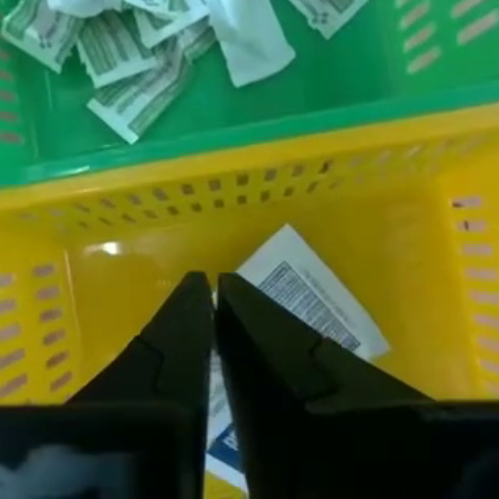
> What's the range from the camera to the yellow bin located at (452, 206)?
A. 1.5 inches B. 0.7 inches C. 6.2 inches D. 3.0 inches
C. 6.2 inches
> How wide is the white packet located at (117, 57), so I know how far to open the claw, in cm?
1.9 centimeters.
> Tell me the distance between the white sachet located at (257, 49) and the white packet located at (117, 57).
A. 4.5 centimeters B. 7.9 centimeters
A. 4.5 centimeters
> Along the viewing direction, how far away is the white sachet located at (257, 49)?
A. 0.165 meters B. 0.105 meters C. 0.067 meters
A. 0.165 meters
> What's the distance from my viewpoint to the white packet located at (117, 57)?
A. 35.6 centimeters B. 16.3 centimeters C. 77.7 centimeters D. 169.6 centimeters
B. 16.3 centimeters
